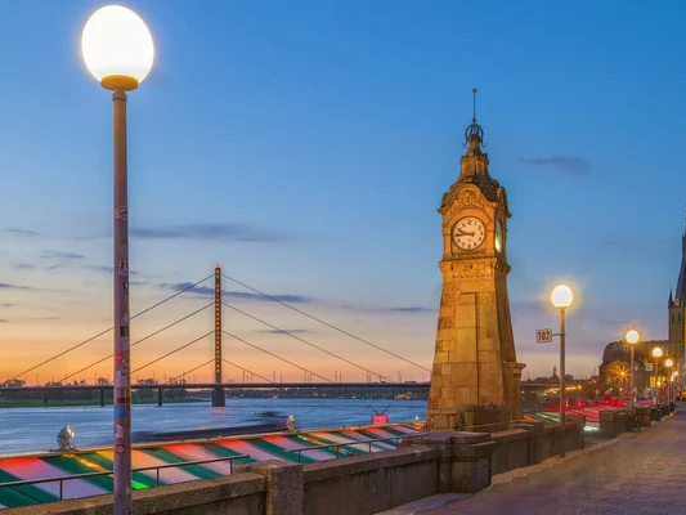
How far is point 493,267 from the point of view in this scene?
82.9 feet

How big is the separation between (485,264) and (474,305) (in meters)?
1.30

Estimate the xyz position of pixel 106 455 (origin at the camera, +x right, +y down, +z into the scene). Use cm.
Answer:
(-652, 544, 2301)

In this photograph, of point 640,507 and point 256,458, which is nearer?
point 640,507

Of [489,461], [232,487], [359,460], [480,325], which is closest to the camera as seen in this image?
[232,487]

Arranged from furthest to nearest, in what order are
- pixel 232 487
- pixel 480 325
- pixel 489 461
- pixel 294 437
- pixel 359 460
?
pixel 294 437 > pixel 480 325 > pixel 489 461 > pixel 359 460 > pixel 232 487

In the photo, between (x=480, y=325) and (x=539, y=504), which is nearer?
(x=539, y=504)

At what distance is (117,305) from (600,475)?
46.1 ft

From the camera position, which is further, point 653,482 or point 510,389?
point 510,389

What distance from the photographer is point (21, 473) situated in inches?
786

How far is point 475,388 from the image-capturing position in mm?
25215

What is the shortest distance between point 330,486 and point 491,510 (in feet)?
9.34

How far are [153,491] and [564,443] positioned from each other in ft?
55.2

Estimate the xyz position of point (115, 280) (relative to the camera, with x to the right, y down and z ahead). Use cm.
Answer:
(-167, 17, 613)

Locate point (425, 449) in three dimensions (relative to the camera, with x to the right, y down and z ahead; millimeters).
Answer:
(1394, 3254, 14124)

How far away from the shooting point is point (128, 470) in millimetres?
6185

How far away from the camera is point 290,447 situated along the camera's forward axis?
1155 inches

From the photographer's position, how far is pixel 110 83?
6.41 metres

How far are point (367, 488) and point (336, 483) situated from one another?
0.95 meters

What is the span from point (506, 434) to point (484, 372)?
6.75m

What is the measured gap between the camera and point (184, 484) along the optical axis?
901 centimetres

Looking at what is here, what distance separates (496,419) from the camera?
81.3 ft

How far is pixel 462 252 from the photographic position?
1015 inches
